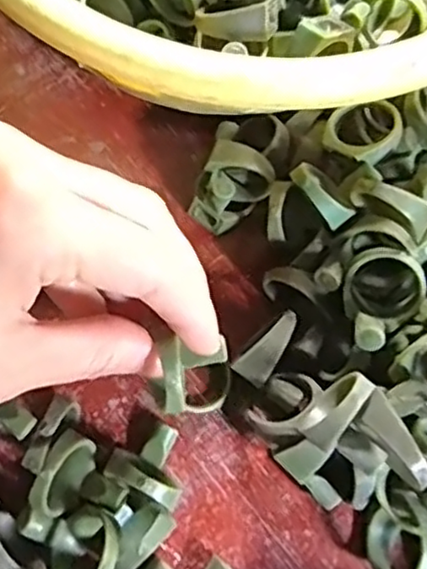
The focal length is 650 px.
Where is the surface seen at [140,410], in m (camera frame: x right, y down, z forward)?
(-0.026, 0.041, 0.225)

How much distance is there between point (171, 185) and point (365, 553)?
0.139m

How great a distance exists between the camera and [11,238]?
12.8 cm

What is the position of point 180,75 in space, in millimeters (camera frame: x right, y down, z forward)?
(-10, -59, 177)

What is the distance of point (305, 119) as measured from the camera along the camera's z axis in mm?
240

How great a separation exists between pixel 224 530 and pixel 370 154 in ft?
0.434

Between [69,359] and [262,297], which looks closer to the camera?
[69,359]

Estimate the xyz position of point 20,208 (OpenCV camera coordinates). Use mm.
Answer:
(-39, -15, 126)

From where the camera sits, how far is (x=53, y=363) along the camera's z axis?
0.160 metres

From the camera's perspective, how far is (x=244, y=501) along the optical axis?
0.739 feet

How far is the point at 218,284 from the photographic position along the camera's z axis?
0.243 meters

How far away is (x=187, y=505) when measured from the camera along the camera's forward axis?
0.221 m

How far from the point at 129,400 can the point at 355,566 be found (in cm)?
8.7

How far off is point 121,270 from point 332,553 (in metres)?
0.131

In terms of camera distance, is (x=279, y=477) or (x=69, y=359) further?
(x=279, y=477)

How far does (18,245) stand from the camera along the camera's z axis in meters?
0.129

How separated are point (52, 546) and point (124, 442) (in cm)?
3.9

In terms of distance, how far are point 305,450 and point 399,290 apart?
0.063 meters

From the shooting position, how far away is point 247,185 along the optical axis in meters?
0.247

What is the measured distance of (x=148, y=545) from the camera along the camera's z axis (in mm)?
191
